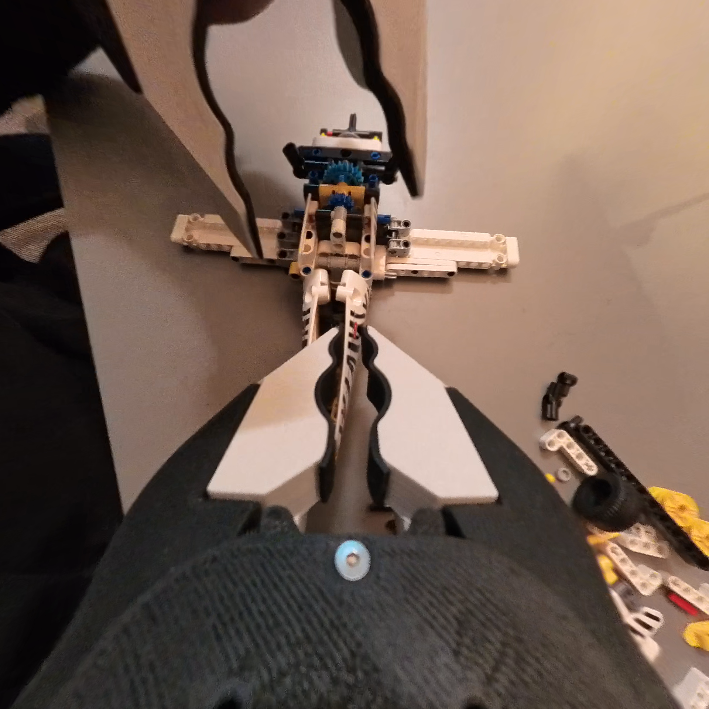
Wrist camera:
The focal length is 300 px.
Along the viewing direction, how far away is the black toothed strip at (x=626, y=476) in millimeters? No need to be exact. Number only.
174
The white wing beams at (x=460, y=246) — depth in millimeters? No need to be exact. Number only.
204
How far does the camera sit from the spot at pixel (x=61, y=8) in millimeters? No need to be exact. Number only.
184
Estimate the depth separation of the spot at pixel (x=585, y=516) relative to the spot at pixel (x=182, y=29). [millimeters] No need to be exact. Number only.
78
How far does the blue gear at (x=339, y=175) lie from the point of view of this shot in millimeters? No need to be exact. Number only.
155
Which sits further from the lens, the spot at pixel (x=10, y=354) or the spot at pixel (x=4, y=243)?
spot at pixel (x=4, y=243)
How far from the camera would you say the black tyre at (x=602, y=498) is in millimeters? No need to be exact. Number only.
174
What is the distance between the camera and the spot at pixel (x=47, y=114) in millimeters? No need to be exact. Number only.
230
